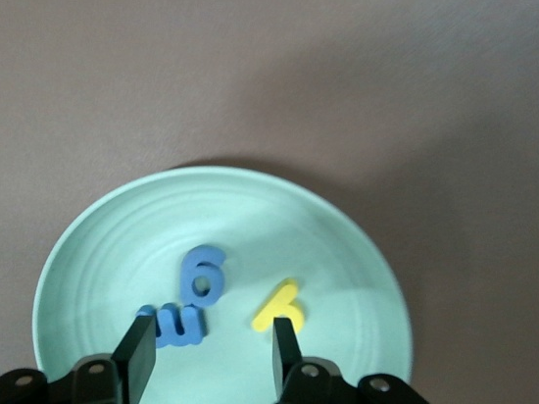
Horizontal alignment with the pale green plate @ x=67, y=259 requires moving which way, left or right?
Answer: left
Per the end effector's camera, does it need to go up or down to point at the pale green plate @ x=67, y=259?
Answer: up
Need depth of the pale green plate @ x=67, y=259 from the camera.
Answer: 20.3 cm
